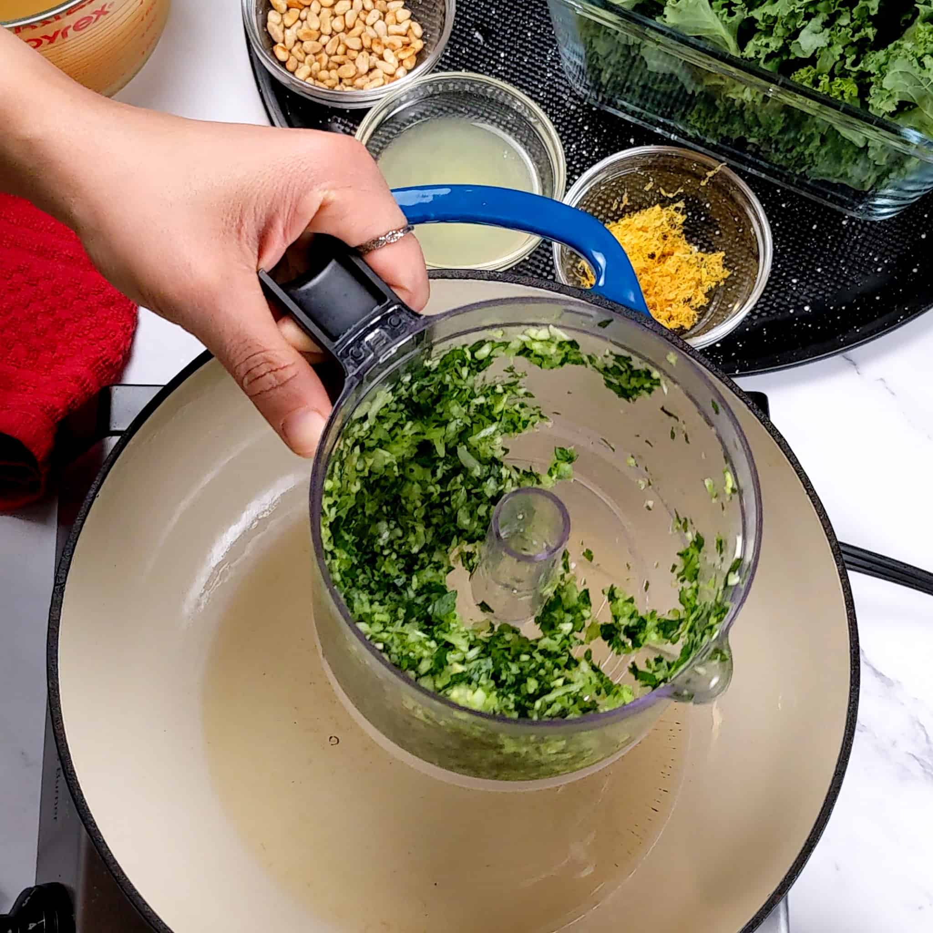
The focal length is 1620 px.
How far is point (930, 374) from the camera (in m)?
0.643
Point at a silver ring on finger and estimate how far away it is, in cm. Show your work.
Position in the image: (384, 240)
Endpoints: (356, 251), (413, 228)
Size in pixels = sqrt((413 - 356)^2 + (251 - 228)^2) = 61 px
Physical size ≈ 1.8 cm
Distance = focal length * physical size / size in pixels = 1620 * 1.8 / 61 = 47.8 cm
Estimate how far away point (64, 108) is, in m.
0.478
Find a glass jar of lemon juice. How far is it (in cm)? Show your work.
Position in the image: (467, 156)
Endpoints: (411, 85), (534, 247)
Size in pixels = sqrt((534 - 411)^2 + (247 - 85)^2) = 203 px
Physical size ≈ 8.1 cm
Distance = focal length * physical size / size in pixels = 1620 * 8.1 / 203 = 64.6 cm
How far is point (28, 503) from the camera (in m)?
0.597
